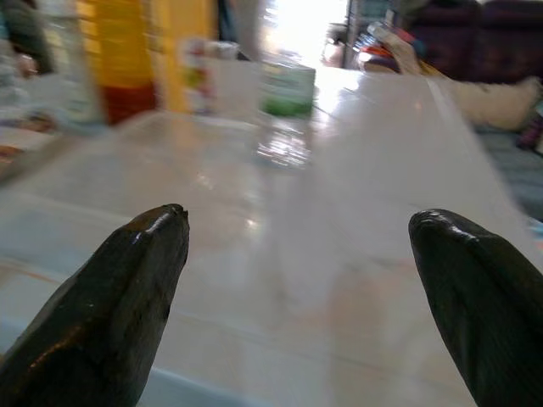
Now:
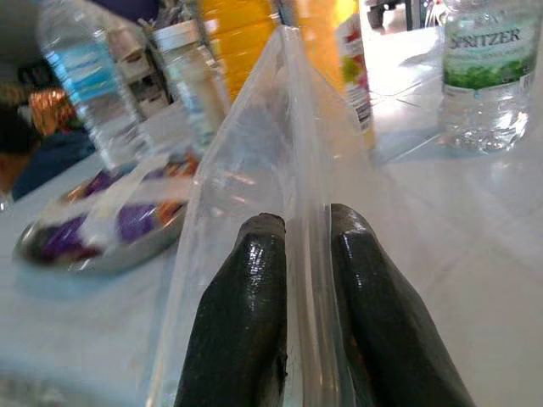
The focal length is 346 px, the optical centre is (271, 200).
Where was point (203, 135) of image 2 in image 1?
[70, 101]
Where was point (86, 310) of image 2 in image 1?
out of view
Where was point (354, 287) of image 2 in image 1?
on the gripper
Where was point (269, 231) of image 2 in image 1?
on the gripper
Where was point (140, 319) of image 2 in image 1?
out of view
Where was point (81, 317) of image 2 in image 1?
out of view
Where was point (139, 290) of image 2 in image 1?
out of view
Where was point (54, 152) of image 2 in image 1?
out of view
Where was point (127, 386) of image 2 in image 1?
out of view
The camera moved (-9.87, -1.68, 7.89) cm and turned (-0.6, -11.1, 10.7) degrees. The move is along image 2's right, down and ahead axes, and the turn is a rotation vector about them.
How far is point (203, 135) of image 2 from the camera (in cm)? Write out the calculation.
In image 1: (70, 101)
Lens distortion: small
With the camera's turn undone = (70, 101) rotated by (0.6, 11.1, -10.7) degrees = (137, 136)
Shift in x = 137 - 203 = -66 px
Pixels from centre = 137 - 271 = -134 px
Depth = (focal length * move right - pixels from centre * move ahead) / shift = (346 * (-9.87) - (-134) * 7.89) / (-66) = (-3415.02 - (-1057.26)) / (-66) = -2357.76 / (-66) = 35.7 cm
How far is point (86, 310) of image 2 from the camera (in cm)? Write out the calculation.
In image 1: out of view, so can't triangulate
Depth by eye ≈ 22.4 cm
